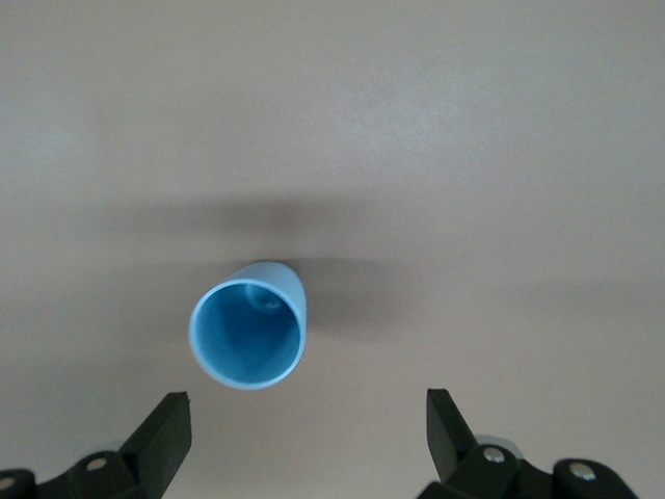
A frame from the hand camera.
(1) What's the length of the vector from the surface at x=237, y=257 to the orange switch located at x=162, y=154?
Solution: no orange switch visible
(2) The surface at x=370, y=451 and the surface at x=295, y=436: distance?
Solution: around 7.7 centimeters
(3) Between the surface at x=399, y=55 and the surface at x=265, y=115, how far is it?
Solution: around 12.1 centimeters
